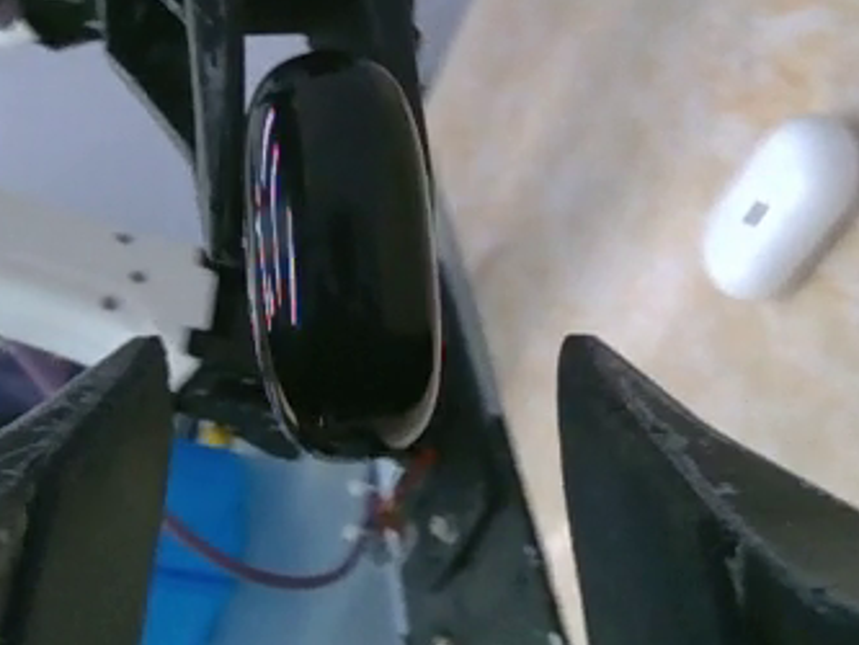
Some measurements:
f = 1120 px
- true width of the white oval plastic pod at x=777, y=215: 3.5cm
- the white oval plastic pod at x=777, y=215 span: 6.4cm
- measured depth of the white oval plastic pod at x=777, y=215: 34.7cm
